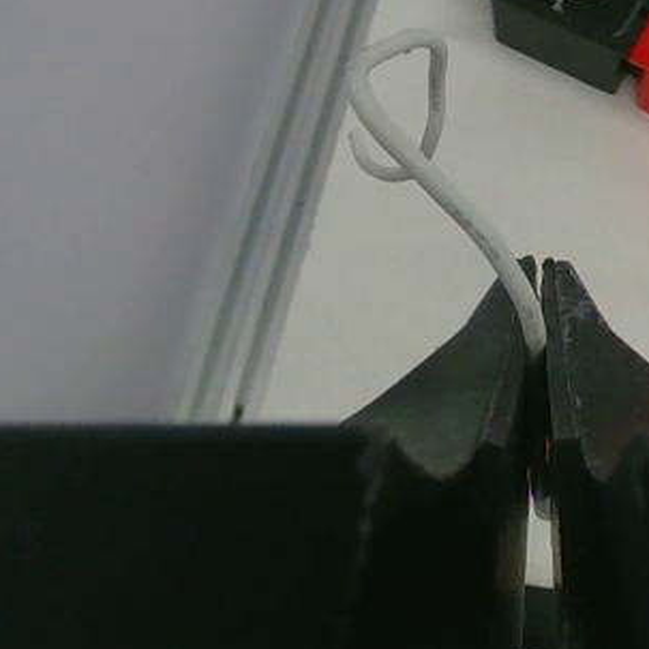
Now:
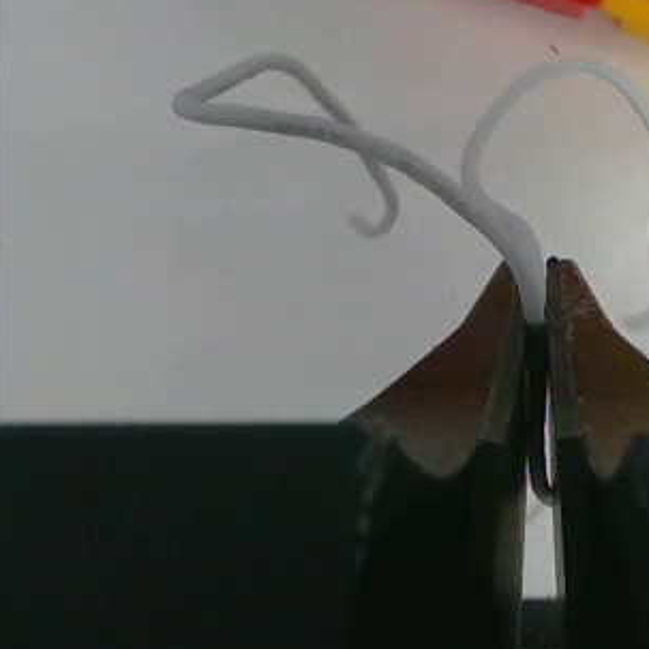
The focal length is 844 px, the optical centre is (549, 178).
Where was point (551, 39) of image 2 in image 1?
out of view
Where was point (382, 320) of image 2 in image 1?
hidden
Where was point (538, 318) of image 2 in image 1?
on the gripper
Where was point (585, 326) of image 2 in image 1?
on the gripper
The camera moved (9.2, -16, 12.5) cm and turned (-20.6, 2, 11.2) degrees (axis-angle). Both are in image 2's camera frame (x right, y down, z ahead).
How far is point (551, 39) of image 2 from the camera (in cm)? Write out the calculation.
In image 1: out of view, so can't triangulate
Depth by eye ≈ 42.3 cm
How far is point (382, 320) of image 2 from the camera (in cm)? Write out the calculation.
In image 1: hidden, so can't triangulate
Depth by eye ≈ 41.9 cm
